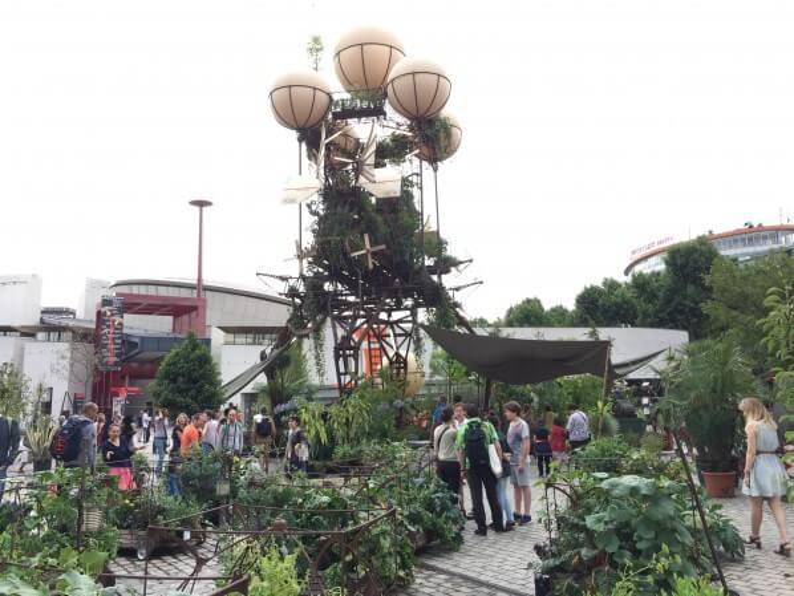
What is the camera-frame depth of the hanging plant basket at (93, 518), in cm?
671.1
